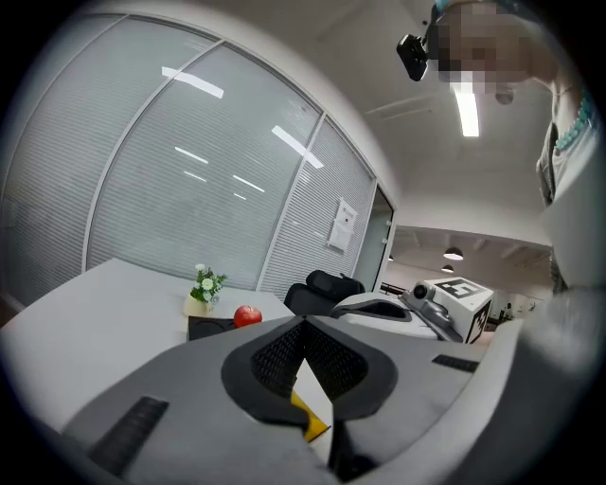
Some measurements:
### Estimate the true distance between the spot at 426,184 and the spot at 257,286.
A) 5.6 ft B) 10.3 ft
B

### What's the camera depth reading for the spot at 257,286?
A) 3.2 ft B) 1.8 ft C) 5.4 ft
A

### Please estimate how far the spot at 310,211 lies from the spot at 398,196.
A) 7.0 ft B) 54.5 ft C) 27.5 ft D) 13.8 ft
A

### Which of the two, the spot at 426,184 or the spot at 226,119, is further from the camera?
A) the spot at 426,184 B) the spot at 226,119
A

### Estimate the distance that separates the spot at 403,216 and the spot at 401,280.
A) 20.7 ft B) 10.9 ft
B

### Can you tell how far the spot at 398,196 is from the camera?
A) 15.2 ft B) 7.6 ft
B

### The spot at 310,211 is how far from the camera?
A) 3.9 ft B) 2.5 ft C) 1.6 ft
A

